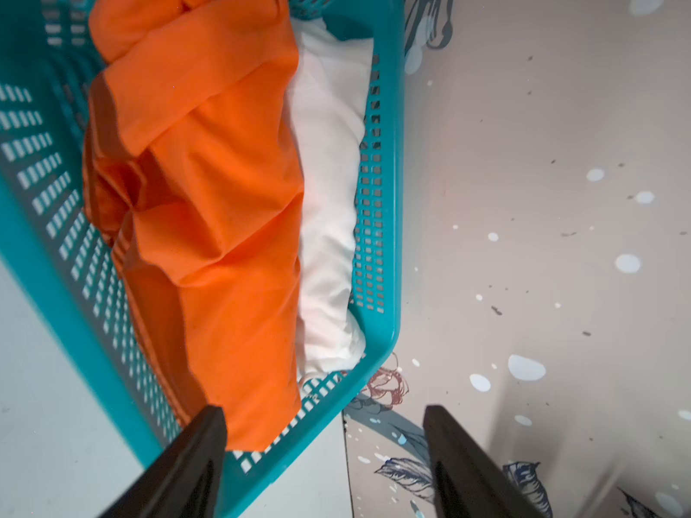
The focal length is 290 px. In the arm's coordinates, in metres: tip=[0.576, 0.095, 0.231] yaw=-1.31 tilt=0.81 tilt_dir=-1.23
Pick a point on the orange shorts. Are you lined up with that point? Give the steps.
Orange shorts: pixel (208, 201)
Where the gripper would land if lowered straight down: (173, 278)
Gap right in the image ≈ 0.024 m
Gap up in the image ≈ 0.043 m
Image right, in the arm's axes = (cos(yaw), sin(yaw)) = (cos(-1.31), sin(-1.31)) = (0.258, -0.966)
Image up, in the arm's axes = (-sin(yaw), cos(yaw)) = (0.966, 0.258)
Move = gap right * image right + gap up * image up = 0.024 * (0.258, -0.966) + 0.043 * (0.966, 0.258) = (0.048, -0.012) m
Target = tip + move = (0.576, 0.095) + (0.048, -0.012) = (0.624, 0.083) m
Distance to move = sqrt(0.048^2 + (-0.012)^2) = 0.049 m
Lined up (within 0.02 m)? 0.049 >= 0.02, so no
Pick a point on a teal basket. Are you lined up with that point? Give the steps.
Teal basket: pixel (391, 180)
Where the gripper would land if lowered straight down: (173, 278)
Gap right in the image ≈ 0.186 m
Gap up in the image ≈ 0.035 m
Image right, in the arm's axes = (cos(yaw), sin(yaw)) = (cos(-1.31), sin(-1.31)) = (0.258, -0.966)
Image up, in the arm's axes = (-sin(yaw), cos(yaw)) = (0.966, 0.258)
Move = gap right * image right + gap up * image up = 0.186 * (0.258, -0.966) + 0.035 * (0.966, 0.258) = (0.082, -0.171) m
Target = tip + move = (0.576, 0.095) + (0.082, -0.171) = (0.658, -0.076) m
Distance to move = sqrt(0.082^2 + (-0.171)^2) = 0.190 m
Lined up (within 0.02 m)? 0.190 >= 0.02, so no
